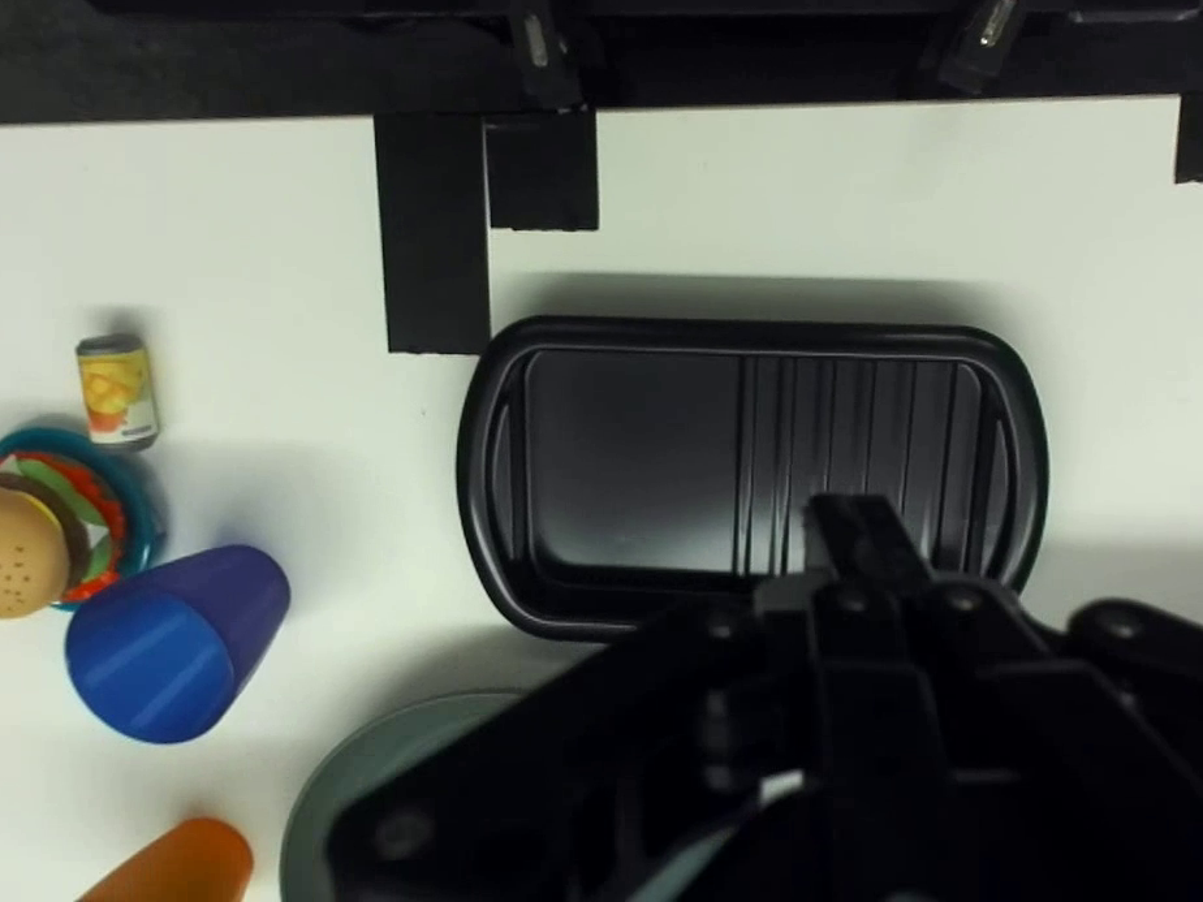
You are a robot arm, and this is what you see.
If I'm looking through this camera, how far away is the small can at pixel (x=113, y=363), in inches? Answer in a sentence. Seen from the camera, the small can at pixel (x=113, y=363) lies at a depth of 17.9 in.
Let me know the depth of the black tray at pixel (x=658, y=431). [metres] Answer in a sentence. In this image, the depth of the black tray at pixel (x=658, y=431) is roughly 0.450 m.
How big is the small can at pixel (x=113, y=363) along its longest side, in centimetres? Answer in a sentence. The longest side of the small can at pixel (x=113, y=363) is approximately 5.5 cm.
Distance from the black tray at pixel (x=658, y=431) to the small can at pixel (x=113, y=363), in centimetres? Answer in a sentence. The distance from the small can at pixel (x=113, y=363) to the black tray at pixel (x=658, y=431) is 26.0 cm.
